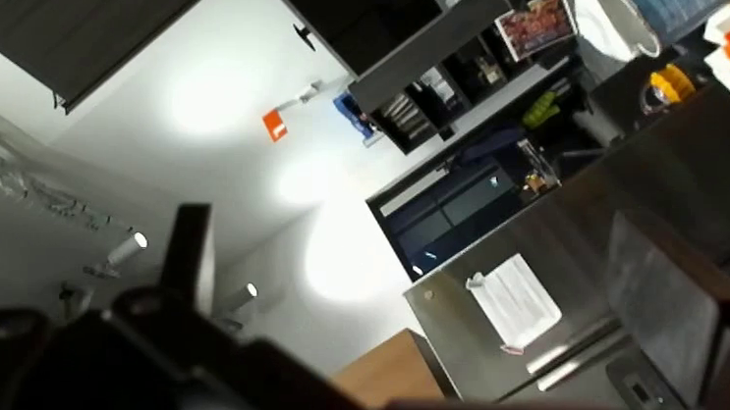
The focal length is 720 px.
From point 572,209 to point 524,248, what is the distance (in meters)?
0.215

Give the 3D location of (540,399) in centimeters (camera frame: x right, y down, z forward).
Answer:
(54.1, 60.7, 239.3)

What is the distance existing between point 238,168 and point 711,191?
3563 millimetres

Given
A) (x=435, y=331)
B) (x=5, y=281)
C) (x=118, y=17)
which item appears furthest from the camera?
(x=5, y=281)

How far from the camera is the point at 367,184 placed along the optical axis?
599.5 cm

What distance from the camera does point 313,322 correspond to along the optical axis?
5.829 meters

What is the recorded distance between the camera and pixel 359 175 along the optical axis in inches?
230.75

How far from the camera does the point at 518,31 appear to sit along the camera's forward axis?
4.723 meters

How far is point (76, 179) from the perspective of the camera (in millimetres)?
4896

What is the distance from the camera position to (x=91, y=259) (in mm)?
5350

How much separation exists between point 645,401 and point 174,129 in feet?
11.658

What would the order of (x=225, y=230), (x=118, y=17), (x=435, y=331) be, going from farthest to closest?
(x=225, y=230)
(x=435, y=331)
(x=118, y=17)

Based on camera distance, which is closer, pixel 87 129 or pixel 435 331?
pixel 435 331

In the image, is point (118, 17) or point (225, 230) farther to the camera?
point (225, 230)

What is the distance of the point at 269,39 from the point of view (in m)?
4.628

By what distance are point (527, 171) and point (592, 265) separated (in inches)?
131.67

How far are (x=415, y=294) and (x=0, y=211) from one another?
3301 mm

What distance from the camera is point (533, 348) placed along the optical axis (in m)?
2.472

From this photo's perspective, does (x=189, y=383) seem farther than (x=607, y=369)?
No

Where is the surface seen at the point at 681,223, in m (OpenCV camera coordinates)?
(1.000, 0.052, 2.453)

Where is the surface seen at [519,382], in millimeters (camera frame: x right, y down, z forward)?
(488, 568, 2451)

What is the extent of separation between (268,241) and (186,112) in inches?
69.07

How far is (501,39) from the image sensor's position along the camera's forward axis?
5.137 metres
